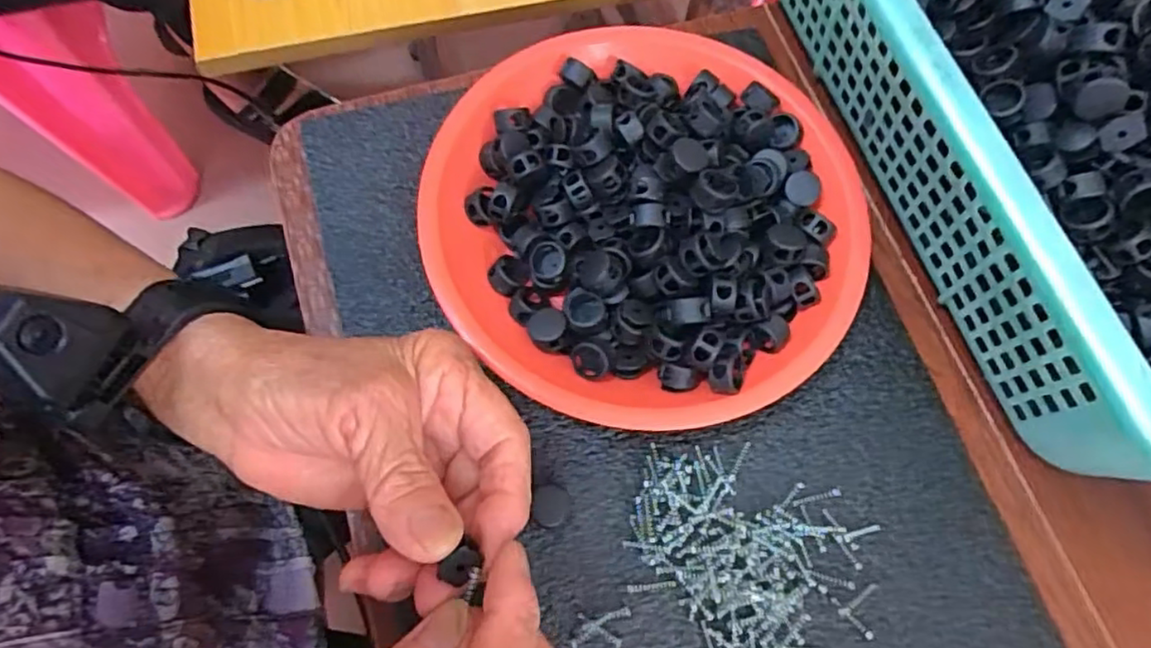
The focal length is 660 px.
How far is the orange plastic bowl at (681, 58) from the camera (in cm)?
29.4
